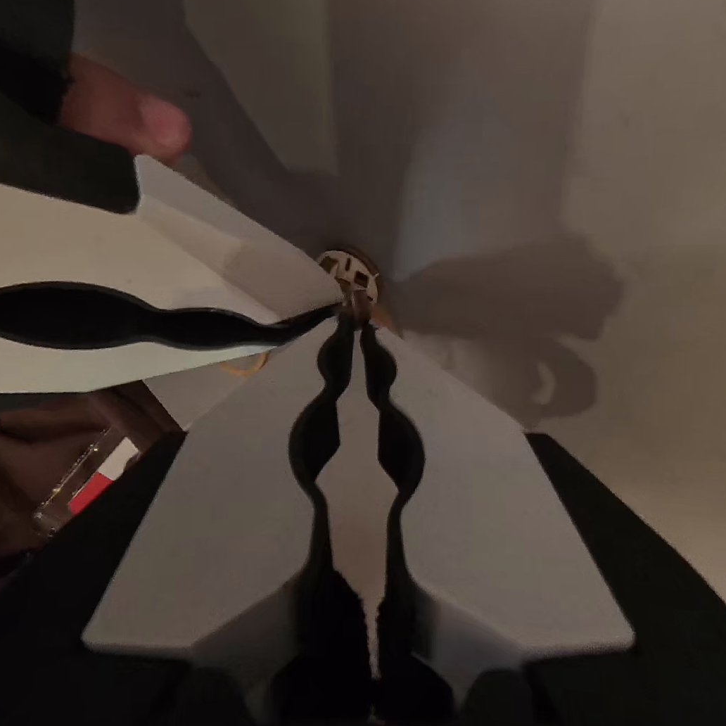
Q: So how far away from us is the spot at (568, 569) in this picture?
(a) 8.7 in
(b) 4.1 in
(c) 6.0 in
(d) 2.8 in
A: d
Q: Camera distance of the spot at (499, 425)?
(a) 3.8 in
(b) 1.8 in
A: a
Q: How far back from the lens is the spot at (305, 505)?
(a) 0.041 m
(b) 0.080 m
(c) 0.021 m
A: b
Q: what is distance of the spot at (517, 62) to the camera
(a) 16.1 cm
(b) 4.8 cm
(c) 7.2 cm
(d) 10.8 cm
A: d
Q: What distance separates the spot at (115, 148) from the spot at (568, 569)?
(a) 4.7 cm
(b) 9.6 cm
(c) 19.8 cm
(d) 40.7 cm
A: b
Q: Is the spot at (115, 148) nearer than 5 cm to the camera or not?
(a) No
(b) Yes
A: a
